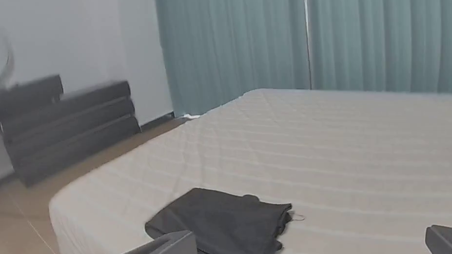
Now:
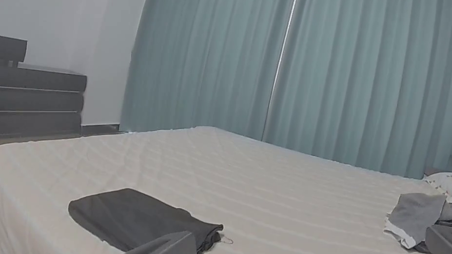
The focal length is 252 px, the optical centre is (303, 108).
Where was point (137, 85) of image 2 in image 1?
[176, 71]
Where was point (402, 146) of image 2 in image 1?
out of view
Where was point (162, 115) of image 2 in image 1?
[209, 91]
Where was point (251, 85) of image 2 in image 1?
[284, 36]
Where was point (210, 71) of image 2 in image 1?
[240, 35]
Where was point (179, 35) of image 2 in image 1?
[198, 10]
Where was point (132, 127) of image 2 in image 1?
[186, 110]
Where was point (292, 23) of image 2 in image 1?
out of view
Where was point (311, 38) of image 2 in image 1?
out of view
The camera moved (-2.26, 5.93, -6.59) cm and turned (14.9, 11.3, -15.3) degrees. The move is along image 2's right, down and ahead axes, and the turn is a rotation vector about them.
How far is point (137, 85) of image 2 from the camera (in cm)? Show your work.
Same point in image 1: (176, 71)
Lens distortion: too large to triangulate
Depth by eye ≈ 234.3 cm
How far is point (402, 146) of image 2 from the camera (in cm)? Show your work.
Same point in image 1: out of view, so can't triangulate
Depth by eye ≈ 191.8 cm
